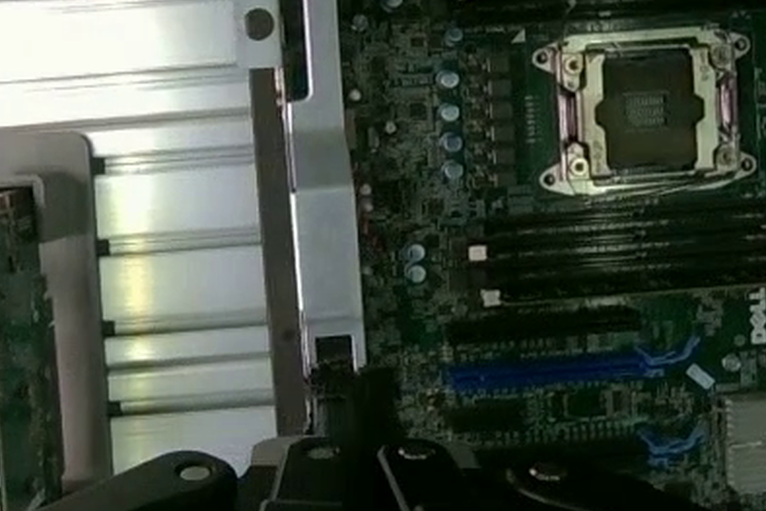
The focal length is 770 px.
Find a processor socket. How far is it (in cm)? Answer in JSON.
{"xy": [646, 96], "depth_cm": 35.1}
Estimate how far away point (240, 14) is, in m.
0.217
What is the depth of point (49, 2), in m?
0.367
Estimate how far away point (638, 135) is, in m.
0.352
